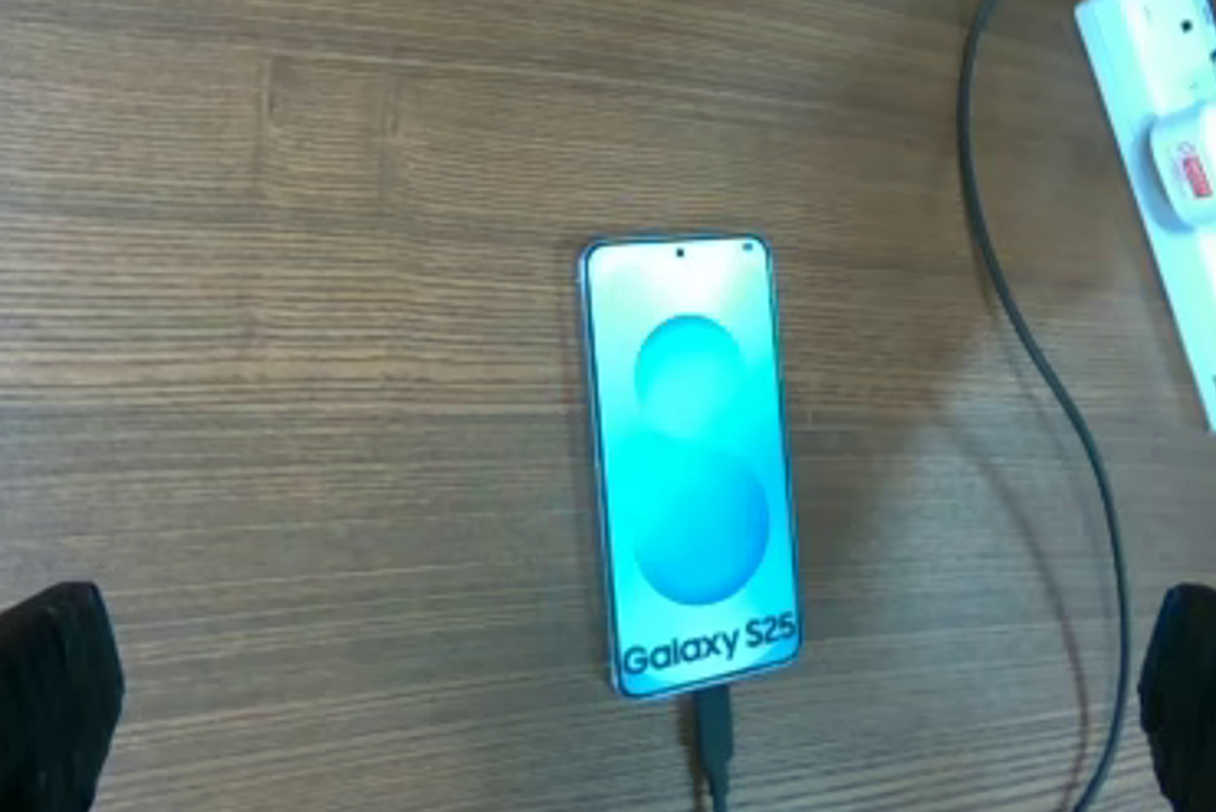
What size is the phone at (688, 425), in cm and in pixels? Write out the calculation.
Physical span ~ 14.5 cm
Edges: (672, 238), (710, 680)
Span in pixels = sqrt((710 - 672)**2 + (680 - 238)**2) = 444 px
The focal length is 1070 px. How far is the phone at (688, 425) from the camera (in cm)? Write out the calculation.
Depth = focal length * physical span / span in pixels = 1070 * 14.5 / 444 = 34.9 cm
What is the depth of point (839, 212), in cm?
39.6
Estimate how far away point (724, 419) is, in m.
0.36
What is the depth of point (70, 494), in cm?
27.8
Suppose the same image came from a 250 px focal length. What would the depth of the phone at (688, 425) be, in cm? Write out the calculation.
Depth = focal length * physical span / span in pixels = 250 * 14.5 / 444 = 8.2 cm
